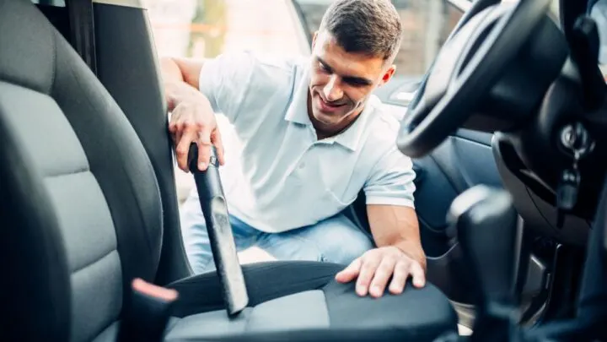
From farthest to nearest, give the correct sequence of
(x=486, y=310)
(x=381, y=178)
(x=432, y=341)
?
1. (x=381, y=178)
2. (x=432, y=341)
3. (x=486, y=310)

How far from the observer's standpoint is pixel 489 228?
749 millimetres

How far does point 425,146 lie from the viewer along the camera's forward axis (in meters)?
0.88

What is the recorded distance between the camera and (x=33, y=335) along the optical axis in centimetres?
75

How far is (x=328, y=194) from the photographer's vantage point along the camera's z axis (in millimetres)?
1484

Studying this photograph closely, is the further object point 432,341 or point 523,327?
point 523,327

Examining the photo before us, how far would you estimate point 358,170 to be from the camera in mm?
1494

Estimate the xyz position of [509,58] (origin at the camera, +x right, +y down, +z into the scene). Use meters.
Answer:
(0.24, -0.13, 0.79)

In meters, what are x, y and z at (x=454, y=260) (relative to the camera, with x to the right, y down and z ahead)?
(0.29, 0.17, 1.34)

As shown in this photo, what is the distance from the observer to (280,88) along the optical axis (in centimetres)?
152

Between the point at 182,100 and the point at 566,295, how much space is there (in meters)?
0.72

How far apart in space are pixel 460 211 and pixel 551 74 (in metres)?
0.23

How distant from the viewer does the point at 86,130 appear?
94 cm

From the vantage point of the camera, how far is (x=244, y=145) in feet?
5.08

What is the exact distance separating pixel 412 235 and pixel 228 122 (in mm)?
509

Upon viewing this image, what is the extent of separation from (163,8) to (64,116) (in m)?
0.99

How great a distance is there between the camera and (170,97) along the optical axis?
126 cm

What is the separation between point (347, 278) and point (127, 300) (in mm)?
314

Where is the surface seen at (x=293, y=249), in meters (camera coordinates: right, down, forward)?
(-0.02, 0.17, 1.48)

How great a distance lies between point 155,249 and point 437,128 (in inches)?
18.4

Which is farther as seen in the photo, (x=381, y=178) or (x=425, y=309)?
(x=381, y=178)

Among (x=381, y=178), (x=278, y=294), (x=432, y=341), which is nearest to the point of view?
(x=432, y=341)

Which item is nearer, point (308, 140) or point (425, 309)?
point (425, 309)
